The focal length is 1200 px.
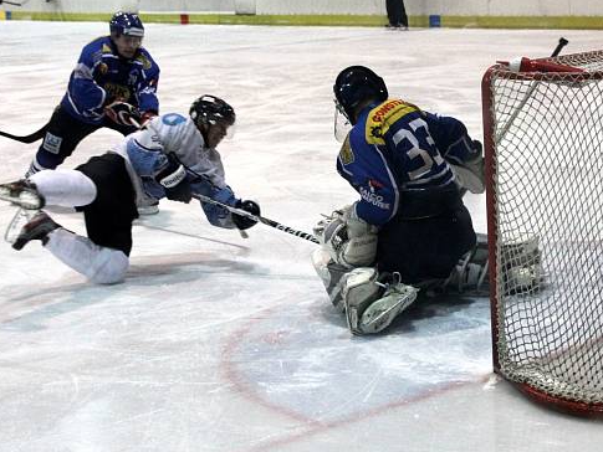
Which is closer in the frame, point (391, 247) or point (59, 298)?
point (391, 247)

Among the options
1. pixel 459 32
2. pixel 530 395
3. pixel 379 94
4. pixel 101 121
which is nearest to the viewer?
pixel 530 395

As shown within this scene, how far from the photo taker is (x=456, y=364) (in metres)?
3.96

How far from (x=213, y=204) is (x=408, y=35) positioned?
42.0 feet

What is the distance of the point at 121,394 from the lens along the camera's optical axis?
3934 millimetres

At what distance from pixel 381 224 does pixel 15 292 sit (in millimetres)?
1868

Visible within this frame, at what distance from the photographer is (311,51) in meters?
16.1

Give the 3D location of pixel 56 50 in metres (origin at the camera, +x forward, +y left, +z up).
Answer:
(18.51, 3.73, 2.69)

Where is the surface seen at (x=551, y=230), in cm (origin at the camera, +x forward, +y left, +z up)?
(413, -87, -2)

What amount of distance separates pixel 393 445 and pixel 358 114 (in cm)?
143

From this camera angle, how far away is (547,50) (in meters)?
13.9

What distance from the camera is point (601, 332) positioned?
3772 mm

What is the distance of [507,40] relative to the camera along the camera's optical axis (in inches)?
625

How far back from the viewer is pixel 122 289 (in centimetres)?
525

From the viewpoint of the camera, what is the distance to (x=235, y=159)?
27.2 ft

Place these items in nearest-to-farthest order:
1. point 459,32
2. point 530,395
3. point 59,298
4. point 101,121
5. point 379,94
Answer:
1. point 530,395
2. point 379,94
3. point 59,298
4. point 101,121
5. point 459,32

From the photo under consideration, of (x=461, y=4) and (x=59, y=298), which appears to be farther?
(x=461, y=4)

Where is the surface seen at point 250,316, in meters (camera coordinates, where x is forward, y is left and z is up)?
(4.71, 0.20, -0.35)

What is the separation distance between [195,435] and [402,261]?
1.19 metres

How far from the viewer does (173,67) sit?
48.5 feet

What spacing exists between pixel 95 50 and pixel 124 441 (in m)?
3.76

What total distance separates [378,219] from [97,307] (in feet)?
4.49

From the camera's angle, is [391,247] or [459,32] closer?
[391,247]
